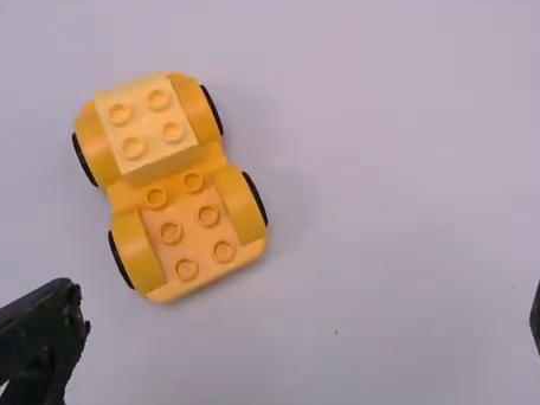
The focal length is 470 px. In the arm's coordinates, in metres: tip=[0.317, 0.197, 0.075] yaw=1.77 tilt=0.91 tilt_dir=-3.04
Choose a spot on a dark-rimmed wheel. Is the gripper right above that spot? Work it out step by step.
Dark-rimmed wheel: at (117, 258)
Where the gripper would land: (277, 332)
Gap right in the image ≈ -0.063 m
Gap up in the image ≈ 0.025 m
Image right, in the arm's axes = (cos(yaw), sin(yaw)) = (cos(1.77), sin(1.77)) = (-0.198, 0.980)
Image up, in the arm's axes = (-sin(yaw), cos(yaw)) = (-0.980, -0.198)
Move = gap right × image right + gap up × image up = -0.063 × (-0.198, 0.980) + 0.025 × (-0.980, -0.198) = (-0.012, -0.067) m
Target = tip + move = (0.317, 0.197) + (-0.012, -0.067) = (0.305, 0.130) m
Length of the move = √((-0.012)² + (-0.067)²) = 0.068 m
Lined up (within 0.02 m)? 0.068 ≥ 0.02, so no
